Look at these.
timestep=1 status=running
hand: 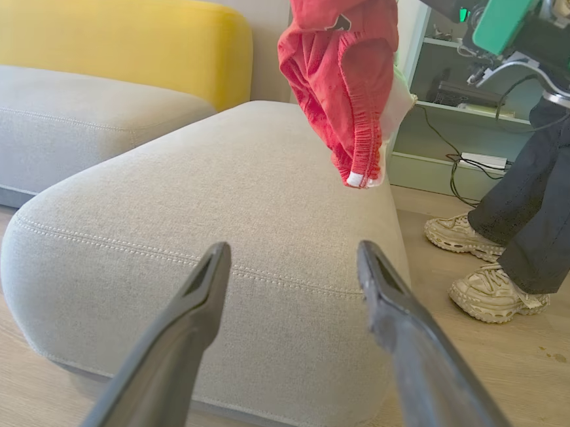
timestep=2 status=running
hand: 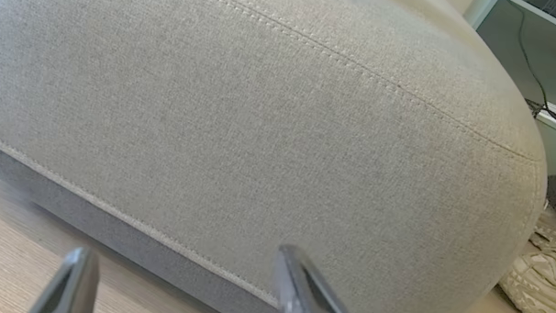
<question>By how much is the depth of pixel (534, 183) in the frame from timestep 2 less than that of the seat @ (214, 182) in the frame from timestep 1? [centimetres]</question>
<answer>10.4 centimetres.</answer>
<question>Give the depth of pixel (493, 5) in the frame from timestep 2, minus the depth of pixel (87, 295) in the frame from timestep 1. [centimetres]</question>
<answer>110.0 centimetres.</answer>
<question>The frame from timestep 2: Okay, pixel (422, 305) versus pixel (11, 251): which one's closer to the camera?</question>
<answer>Pixel (422, 305).</answer>
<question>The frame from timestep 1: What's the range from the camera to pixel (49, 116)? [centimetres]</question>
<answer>81.9 centimetres.</answer>
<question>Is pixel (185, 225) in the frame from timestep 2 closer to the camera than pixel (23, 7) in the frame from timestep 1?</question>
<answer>Yes.</answer>
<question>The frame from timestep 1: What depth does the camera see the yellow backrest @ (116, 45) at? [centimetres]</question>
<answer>123.5 centimetres.</answer>
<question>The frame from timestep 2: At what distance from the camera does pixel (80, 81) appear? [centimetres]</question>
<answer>37.3 centimetres.</answer>
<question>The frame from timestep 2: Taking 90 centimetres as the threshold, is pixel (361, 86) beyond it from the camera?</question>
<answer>No.</answer>
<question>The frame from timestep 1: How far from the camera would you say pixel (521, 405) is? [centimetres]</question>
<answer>61.4 centimetres.</answer>
